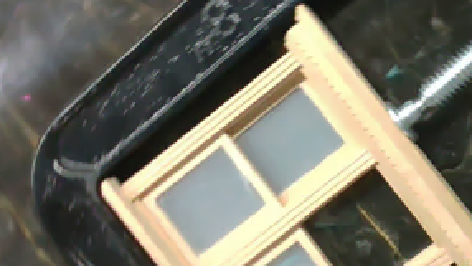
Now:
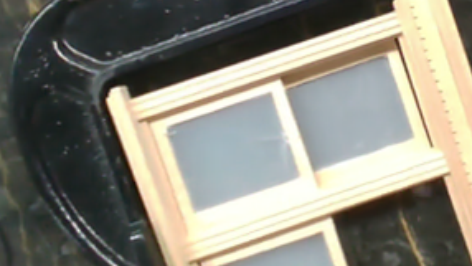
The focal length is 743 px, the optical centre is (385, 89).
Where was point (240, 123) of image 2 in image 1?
[206, 177]
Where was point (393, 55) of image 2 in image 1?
[304, 84]
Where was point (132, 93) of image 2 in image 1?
[120, 181]
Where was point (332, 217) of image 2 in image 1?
[301, 226]
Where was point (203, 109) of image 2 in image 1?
[176, 176]
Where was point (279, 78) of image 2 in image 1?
[224, 132]
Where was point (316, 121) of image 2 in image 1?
[265, 156]
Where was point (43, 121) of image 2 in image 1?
[67, 224]
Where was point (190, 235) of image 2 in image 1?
out of view
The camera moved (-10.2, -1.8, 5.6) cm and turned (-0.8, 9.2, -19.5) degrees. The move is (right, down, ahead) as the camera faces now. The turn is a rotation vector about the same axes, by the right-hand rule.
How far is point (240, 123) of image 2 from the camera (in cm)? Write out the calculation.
In image 1: (206, 177)
Lens distortion: small
With the camera's turn undone = (206, 177) rotated by (0.8, -9.2, 19.5) degrees = (57, 82)
Parallax in x = 57 - 240 = -183 px
Pixels from centre = 57 - 385 = -328 px
Depth = (focal length * move right - pixels from centre * move ahead) / parallax = (743 * (-10.2) - (-328) * 5.6) / (-183) = (-7578.6 - (-1836.8)) / (-183) = -5741.8 / (-183) = 31.4 cm
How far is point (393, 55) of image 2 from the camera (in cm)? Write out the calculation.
In image 1: (304, 84)
Lens distortion: small
With the camera's turn undone = (304, 84) rotated by (0.8, -9.2, 19.5) degrees = (191, 25)
Parallax in x = 191 - 393 = -202 px
Pixels from centre = 191 - 385 = -194 px
Depth = (focal length * move right - pixels from centre * move ahead) / parallax = (743 * (-10.2) - (-194) * 5.6) / (-202) = (-7578.6 - (-1086.4)) / (-202) = -6492.2 / (-202) = 32.1 cm
